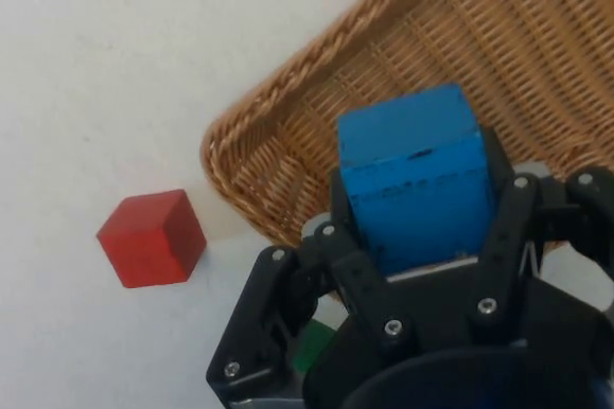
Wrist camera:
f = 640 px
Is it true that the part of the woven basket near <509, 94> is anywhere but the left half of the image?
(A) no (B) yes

B

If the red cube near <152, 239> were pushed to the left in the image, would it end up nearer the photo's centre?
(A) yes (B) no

B

